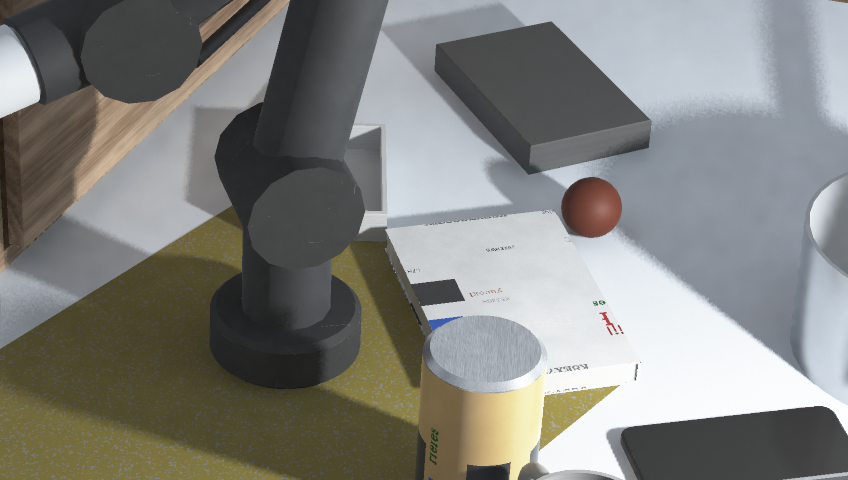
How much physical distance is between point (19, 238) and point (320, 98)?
0.953 feet

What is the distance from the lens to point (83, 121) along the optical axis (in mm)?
1761

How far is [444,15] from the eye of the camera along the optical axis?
2.06m

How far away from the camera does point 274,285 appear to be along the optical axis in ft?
5.32

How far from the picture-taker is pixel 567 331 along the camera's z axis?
168.4 cm

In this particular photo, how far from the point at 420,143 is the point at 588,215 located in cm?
17.5

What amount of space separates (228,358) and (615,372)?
9.88 inches

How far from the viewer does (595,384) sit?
5.459ft

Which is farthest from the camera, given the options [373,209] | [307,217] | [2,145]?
[373,209]

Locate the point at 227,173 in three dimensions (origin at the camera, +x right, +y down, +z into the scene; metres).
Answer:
(-0.123, -0.042, 1.607)

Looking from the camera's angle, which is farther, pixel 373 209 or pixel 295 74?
pixel 373 209

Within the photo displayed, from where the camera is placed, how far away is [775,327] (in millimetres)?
1729

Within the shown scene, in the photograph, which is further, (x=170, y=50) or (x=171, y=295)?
(x=171, y=295)

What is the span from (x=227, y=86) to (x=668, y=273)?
39.1cm

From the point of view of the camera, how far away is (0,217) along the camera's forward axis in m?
1.71

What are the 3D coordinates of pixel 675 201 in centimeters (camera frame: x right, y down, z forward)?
(18.2, -2.8, 185.1)

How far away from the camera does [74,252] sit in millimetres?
1761
